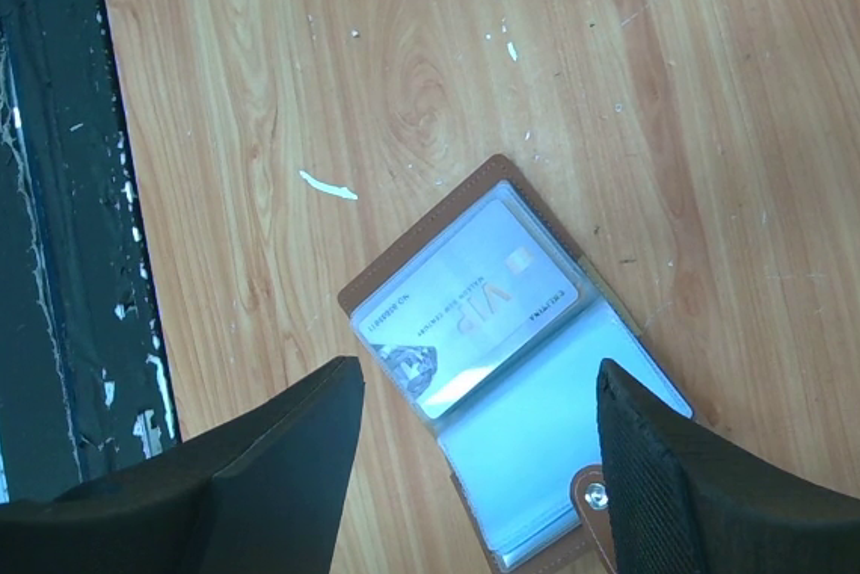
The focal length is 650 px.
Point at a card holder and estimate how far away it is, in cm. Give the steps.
Location: (488, 379)
Opposite edges: (435, 437), (623, 312)
Span in the image = √((623 - 435)² + (437 - 312)²) = 226 px
Physical span ≈ 9.8 cm
Distance from the camera = focal length × physical span / span in the image = 650 × 9.8 / 226 = 28.2 cm
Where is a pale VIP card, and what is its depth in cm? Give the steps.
Location: (488, 292)
Opposite edges: (392, 374), (538, 245)
Span in the image = √((538 - 392)² + (374 - 245)²) = 195 px
Physical span ≈ 8.5 cm
Distance from the camera = focal length × physical span / span in the image = 650 × 8.5 / 195 = 28.3 cm
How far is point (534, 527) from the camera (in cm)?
24.9
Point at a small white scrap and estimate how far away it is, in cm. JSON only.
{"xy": [337, 191], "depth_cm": 30.9}
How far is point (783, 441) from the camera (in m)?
0.256
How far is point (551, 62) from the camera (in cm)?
28.1
